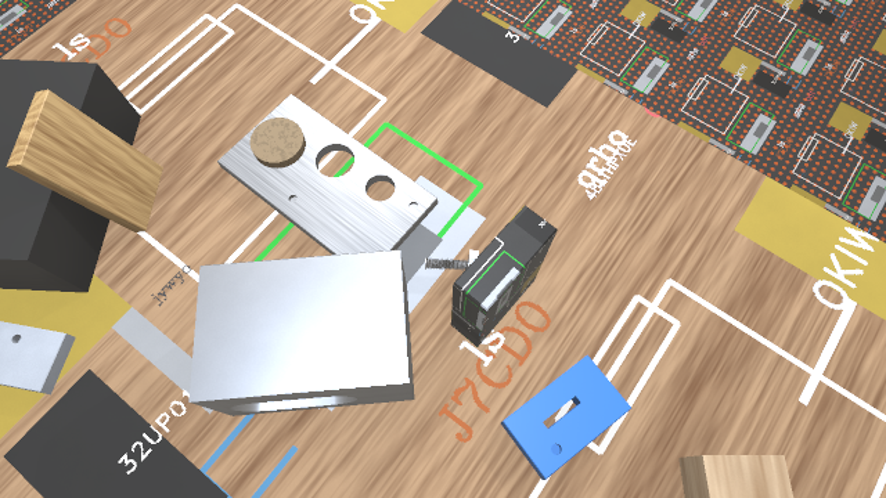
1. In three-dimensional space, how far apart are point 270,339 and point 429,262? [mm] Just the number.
111
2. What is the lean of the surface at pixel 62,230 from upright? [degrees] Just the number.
0
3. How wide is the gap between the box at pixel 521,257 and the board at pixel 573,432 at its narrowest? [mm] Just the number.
43
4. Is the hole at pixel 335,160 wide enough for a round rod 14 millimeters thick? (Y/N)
Y
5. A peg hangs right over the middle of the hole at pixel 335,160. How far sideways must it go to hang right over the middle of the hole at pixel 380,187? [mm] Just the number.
38
